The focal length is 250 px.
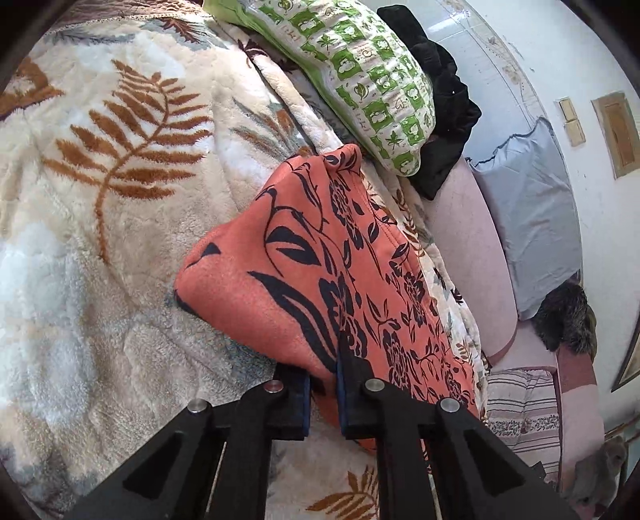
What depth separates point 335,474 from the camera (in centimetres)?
14.3

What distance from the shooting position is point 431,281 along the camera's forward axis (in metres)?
0.47

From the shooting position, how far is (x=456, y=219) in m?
0.50

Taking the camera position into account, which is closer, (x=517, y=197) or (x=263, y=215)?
(x=263, y=215)

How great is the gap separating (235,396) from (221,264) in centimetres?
7.5

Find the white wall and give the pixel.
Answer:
(592, 60)

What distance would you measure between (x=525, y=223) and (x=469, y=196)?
0.27m

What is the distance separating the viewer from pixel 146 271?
0.325 feet

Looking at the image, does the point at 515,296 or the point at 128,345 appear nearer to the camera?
the point at 128,345

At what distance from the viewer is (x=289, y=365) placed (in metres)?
0.09

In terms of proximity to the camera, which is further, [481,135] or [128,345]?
[481,135]

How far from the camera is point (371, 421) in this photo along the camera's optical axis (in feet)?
0.22

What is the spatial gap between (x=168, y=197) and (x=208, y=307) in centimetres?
8.3

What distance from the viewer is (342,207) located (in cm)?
20.5

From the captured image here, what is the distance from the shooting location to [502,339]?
63.9 centimetres

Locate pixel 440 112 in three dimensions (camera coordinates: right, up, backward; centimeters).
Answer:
(26.7, 35.9, -40.4)

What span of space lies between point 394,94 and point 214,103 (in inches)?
10.43

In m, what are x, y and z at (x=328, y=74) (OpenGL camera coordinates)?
(0.014, 0.299, -0.275)
